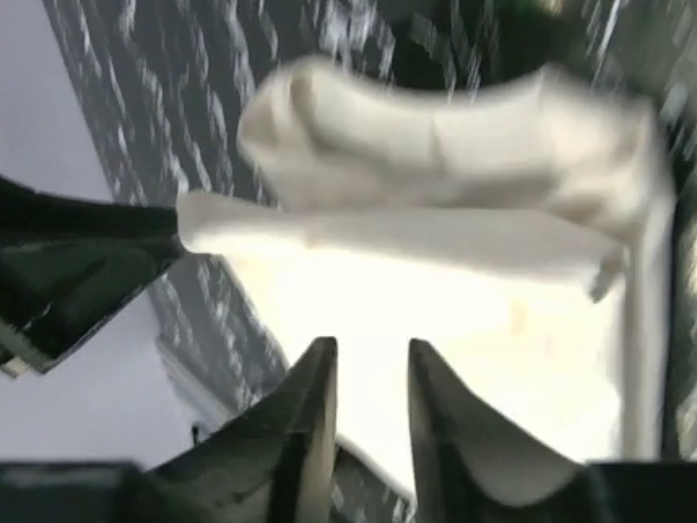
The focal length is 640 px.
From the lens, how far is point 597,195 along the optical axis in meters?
0.202

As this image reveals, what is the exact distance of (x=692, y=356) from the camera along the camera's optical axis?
0.215m

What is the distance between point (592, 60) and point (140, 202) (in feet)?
1.858

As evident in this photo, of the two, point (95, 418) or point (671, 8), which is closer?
point (671, 8)

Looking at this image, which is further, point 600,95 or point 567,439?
point 567,439

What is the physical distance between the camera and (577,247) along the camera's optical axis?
0.202 meters

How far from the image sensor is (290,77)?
0.318m

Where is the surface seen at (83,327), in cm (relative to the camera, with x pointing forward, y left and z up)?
(32.6, 13.3, -3.3)

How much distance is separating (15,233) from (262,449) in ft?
0.859

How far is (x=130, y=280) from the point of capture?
324 mm

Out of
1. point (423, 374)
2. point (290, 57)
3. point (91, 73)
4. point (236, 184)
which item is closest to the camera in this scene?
point (423, 374)

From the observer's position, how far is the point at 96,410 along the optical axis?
902 millimetres

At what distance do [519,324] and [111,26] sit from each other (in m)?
0.444

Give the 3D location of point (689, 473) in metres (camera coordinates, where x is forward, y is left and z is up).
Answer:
(0.033, -0.018, -0.011)

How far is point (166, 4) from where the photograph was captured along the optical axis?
428mm

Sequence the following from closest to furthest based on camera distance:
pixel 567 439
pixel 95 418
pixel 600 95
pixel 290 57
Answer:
pixel 600 95 < pixel 567 439 < pixel 290 57 < pixel 95 418

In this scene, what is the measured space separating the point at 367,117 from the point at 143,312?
0.678 metres

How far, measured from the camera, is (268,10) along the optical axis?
333 millimetres

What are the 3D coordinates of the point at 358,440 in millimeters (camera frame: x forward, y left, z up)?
(397, -6, -112)

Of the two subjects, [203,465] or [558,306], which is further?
[558,306]

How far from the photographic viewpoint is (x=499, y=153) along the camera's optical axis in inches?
9.35

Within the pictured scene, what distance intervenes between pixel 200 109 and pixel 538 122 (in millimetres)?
300

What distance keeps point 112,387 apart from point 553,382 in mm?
792
